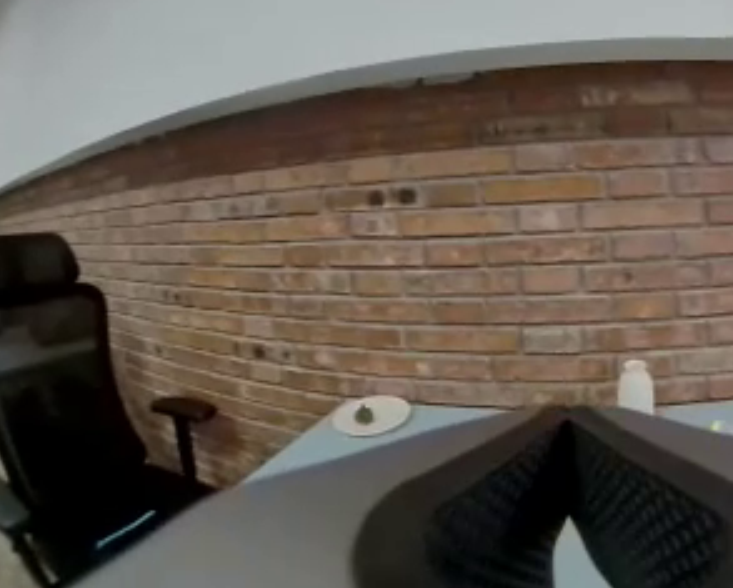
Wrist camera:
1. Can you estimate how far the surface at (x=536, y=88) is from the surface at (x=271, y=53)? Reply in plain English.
Measured point to point, the surface at (x=271, y=53) and the surface at (x=536, y=88) are 536 millimetres apart.
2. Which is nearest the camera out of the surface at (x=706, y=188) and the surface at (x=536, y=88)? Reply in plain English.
The surface at (x=706, y=188) and the surface at (x=536, y=88) differ in depth, and the closer of them is the surface at (x=706, y=188).
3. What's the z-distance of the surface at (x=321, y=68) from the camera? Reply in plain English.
Along the camera's viewing axis, the surface at (x=321, y=68) is 659 millimetres out.
